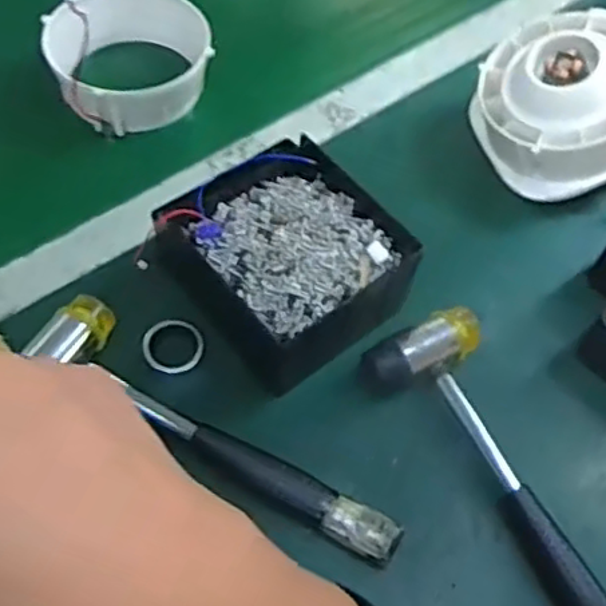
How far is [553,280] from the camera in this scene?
1.884ft

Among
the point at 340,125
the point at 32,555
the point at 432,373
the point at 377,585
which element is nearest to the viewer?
the point at 32,555

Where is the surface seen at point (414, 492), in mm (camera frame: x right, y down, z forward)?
(68, 116, 475)

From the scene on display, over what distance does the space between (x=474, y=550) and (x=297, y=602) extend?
0.231 m

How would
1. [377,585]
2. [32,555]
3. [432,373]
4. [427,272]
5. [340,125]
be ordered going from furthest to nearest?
1. [340,125]
2. [427,272]
3. [432,373]
4. [377,585]
5. [32,555]

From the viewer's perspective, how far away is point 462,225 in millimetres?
597

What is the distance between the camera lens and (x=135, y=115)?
2.037 ft

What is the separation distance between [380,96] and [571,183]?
181mm

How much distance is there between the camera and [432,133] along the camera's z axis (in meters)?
0.639

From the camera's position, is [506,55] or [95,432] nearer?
[95,432]

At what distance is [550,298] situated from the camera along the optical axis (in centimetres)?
56.3

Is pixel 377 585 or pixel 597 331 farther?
pixel 597 331

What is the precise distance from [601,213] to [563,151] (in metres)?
0.066

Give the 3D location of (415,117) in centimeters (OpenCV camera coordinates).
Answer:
(9.4, -15.6, 64.5)

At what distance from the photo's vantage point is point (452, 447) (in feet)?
1.588

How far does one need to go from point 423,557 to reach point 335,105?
0.378 meters

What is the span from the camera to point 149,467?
23.0cm

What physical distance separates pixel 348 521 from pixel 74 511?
0.258 m

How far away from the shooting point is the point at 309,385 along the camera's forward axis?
50.4cm

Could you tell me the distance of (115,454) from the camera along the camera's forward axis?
0.743 ft

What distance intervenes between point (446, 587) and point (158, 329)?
23.7 centimetres

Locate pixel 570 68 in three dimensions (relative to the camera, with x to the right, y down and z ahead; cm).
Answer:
(19.8, -17.3, 56.9)

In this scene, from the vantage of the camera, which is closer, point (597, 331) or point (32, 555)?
point (32, 555)
